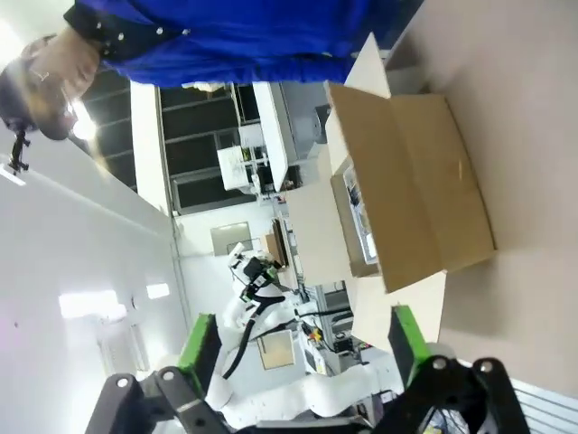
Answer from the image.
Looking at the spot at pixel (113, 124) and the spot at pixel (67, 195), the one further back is the spot at pixel (113, 124).
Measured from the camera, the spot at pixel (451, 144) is 0.41 m away.
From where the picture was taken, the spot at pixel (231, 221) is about 5.40 m away.
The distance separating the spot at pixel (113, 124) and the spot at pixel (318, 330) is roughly 4.63 m.
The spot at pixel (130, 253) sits 3.57 m from the camera.
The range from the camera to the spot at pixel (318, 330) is 2.28 m.
